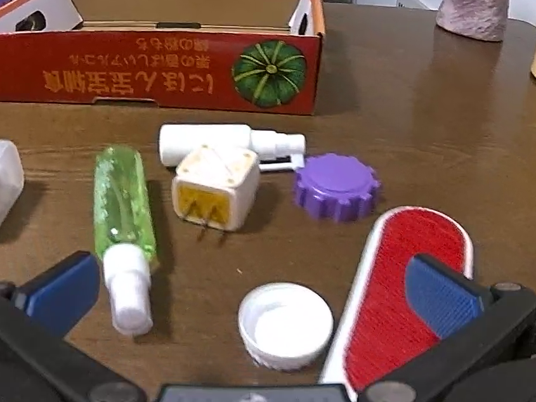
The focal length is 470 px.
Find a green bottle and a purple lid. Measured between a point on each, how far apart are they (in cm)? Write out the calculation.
Green bottle: pixel (124, 208), depth ≈ 24.3 cm
Purple lid: pixel (336, 189), depth ≈ 28.3 cm
Offset in the image plane ≈ 11.9 cm
Depth offset = 28.3 − 24.3 = 4.0 cm
Distance = √(offset in the image plane² + depth offset²) = √(11.9² + 4.0²) = 12.6 cm
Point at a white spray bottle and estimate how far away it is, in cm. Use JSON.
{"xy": [215, 142], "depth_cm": 30.7}
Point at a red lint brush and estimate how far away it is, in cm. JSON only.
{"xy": [408, 232], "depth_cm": 23.1}
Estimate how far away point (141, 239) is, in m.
0.230
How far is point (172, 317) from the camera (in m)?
0.218
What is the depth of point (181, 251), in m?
0.257
